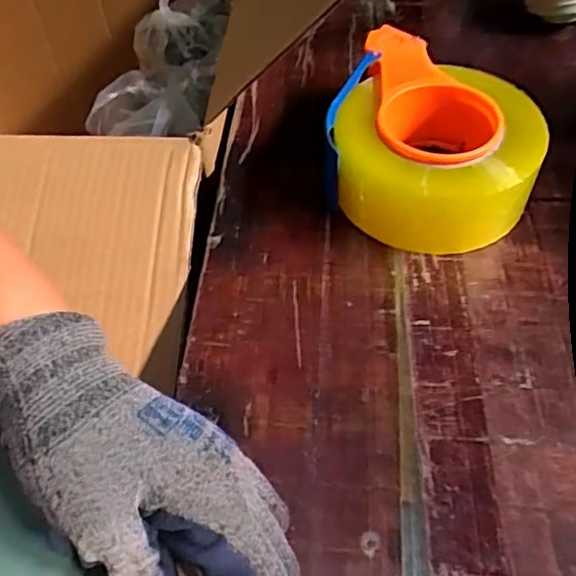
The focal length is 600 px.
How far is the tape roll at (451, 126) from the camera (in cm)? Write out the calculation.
Endpoints: (329, 105), (526, 204)
Physical size ≈ 15.3 cm
Apparent size = √((526 − 329)² + (204 − 105)²) = 220 px
Depth = focal length × physical size / apparent size = 600 × 15.3 / 220 = 41.7 cm
